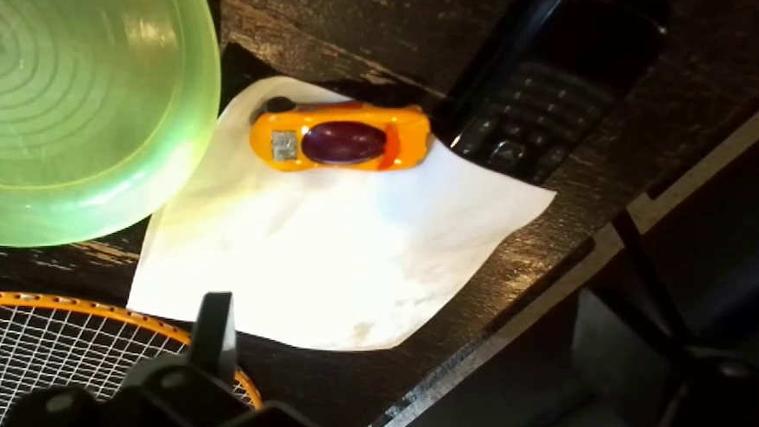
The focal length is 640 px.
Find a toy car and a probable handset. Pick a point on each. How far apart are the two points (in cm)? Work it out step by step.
Toy car: pixel (342, 137), depth ≈ 26.2 cm
Probable handset: pixel (554, 82), depth ≈ 24.2 cm
Offset in the image plane ≈ 8.1 cm
Depth offset = 26.2 - 24.2 = 2.0 cm
Distance = sqrt(offset in the image plane^2 + depth offset^2) = sqrt(8.1^2 + 2.0^2) = 8.3 cm
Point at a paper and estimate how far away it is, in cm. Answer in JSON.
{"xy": [326, 269], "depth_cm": 32.6}
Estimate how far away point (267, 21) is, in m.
0.242
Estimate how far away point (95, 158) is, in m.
0.282
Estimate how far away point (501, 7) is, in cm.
23.9
